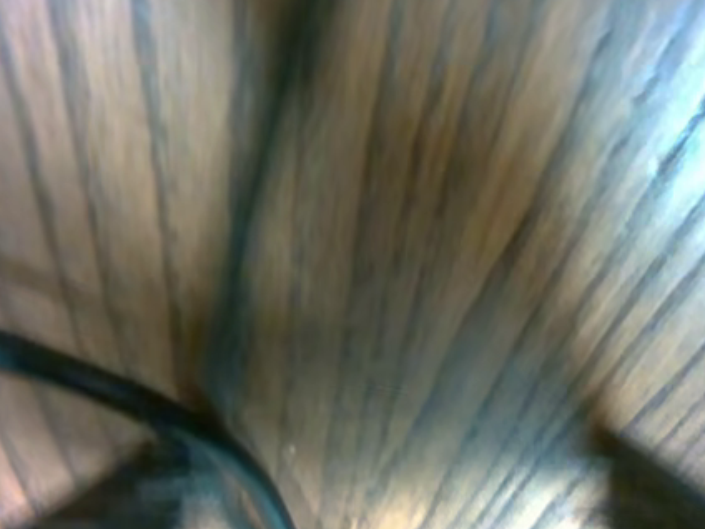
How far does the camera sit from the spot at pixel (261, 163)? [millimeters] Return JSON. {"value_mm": 68}
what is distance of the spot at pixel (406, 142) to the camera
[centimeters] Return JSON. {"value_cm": 6}
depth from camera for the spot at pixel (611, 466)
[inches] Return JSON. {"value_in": 3}
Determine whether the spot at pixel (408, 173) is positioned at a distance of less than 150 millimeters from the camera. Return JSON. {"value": true}
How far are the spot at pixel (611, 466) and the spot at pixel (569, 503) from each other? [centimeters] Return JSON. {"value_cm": 3}
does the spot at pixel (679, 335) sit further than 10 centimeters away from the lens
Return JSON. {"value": false}
